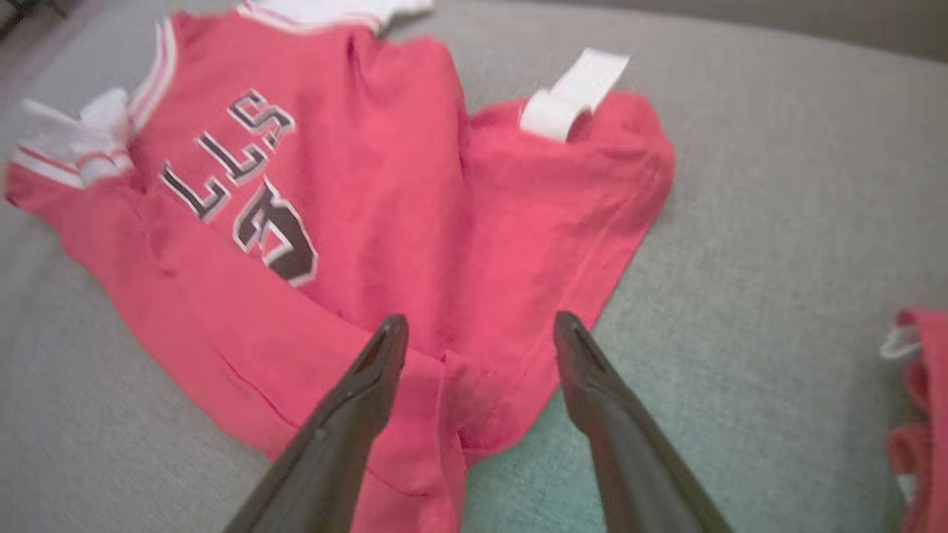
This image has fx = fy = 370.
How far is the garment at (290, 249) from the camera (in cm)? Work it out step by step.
True span ~ 21.3 cm
Opposite edges: (189, 395), (436, 42)
Apparent span = sqrt((436 - 189)**2 + (395 - 42)**2) = 431 px
Depth = focal length * true span / apparent span = 370 * 21.3 / 431 = 18.3 cm
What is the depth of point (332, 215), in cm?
19.0
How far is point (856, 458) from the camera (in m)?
0.124
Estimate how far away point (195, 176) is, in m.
0.223
